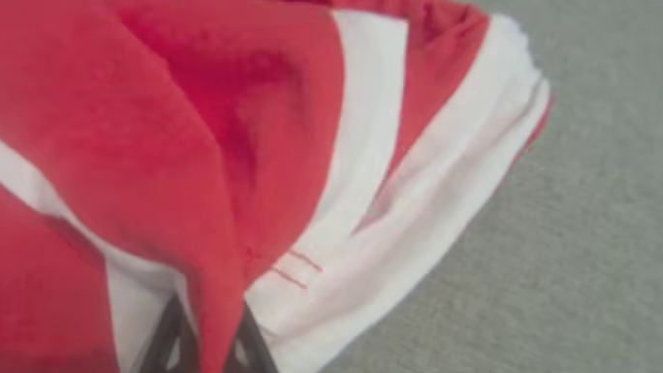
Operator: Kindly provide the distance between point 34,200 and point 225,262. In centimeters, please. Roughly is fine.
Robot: approx. 5 cm
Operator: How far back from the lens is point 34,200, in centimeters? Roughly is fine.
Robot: approx. 10 cm
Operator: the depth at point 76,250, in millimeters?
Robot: approx. 99 mm
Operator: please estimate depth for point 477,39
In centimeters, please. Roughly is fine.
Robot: approx. 13 cm
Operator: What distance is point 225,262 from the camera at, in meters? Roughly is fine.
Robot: approx. 0.09 m
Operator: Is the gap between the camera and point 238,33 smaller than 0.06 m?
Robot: no
